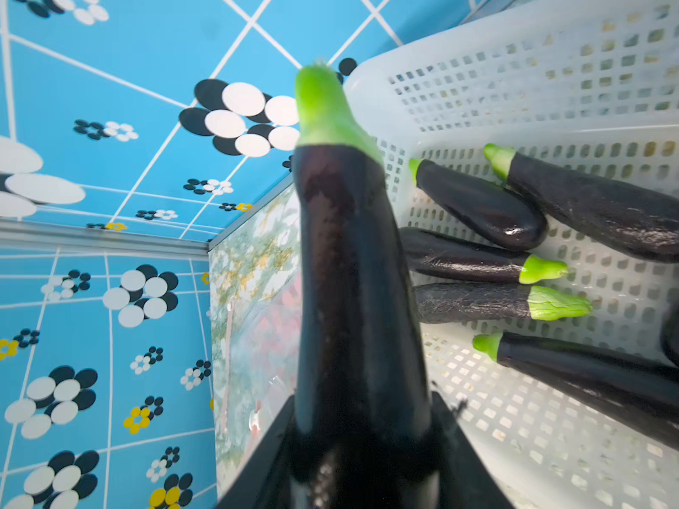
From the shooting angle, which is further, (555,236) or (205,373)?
(205,373)

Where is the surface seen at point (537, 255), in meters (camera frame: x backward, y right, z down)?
(-0.238, 0.171, 0.000)

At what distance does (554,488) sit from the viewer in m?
0.15

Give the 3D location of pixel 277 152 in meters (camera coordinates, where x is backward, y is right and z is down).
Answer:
(-0.505, -0.108, -0.168)

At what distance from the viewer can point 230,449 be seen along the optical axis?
1.871ft

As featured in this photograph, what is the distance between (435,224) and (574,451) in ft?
0.68

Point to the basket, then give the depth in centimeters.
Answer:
[568,26], 16.8 centimeters

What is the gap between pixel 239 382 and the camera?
22.44 inches

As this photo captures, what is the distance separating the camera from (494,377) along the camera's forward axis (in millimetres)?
230

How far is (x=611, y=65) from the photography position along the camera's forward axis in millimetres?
176

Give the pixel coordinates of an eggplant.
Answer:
(346, 273)

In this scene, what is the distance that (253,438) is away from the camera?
1.695 feet

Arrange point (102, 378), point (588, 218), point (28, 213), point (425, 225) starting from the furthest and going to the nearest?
point (102, 378), point (28, 213), point (425, 225), point (588, 218)

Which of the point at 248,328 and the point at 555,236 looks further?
the point at 248,328

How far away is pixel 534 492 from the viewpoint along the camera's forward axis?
0.15 metres

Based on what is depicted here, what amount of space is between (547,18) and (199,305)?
822mm

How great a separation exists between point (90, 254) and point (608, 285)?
86.6 centimetres

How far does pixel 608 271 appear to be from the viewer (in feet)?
0.69

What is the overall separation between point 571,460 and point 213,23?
45.5 centimetres
